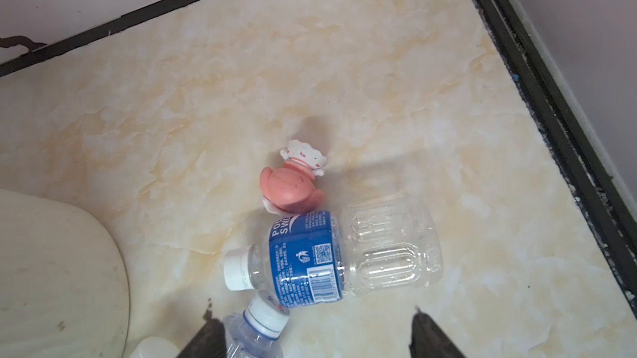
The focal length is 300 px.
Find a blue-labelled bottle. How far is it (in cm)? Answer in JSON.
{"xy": [330, 256], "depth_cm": 21.1}
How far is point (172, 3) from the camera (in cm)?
36.5
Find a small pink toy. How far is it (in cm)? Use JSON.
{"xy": [291, 195], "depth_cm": 25.6}
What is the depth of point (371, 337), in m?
0.25
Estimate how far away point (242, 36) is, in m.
0.34
